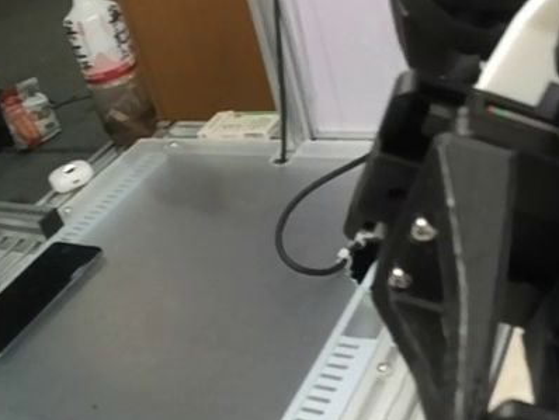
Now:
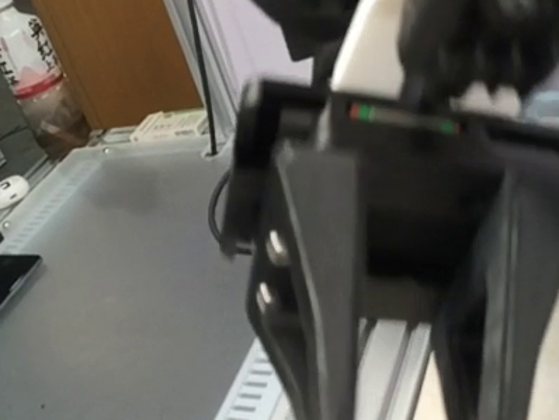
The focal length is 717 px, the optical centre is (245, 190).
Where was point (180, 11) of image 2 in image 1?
[264, 14]
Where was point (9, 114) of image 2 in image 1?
[67, 83]
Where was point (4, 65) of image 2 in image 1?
[79, 49]
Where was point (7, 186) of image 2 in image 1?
[71, 170]
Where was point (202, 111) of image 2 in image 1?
[274, 115]
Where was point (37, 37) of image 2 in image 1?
[115, 24]
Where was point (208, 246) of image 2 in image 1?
[273, 257]
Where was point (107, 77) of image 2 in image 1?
[173, 62]
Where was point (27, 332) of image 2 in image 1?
[83, 326]
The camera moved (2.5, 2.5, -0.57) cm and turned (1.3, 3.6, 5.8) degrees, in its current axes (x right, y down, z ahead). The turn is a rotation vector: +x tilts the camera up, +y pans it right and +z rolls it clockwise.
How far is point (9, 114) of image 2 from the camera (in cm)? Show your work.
In image 1: (67, 83)
Lens distortion: too large to triangulate
Depth by eye ≈ 349.9 cm
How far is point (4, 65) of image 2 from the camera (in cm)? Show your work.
In image 1: (79, 49)
Lens distortion: too large to triangulate
Depth by eye ≈ 89.4 cm
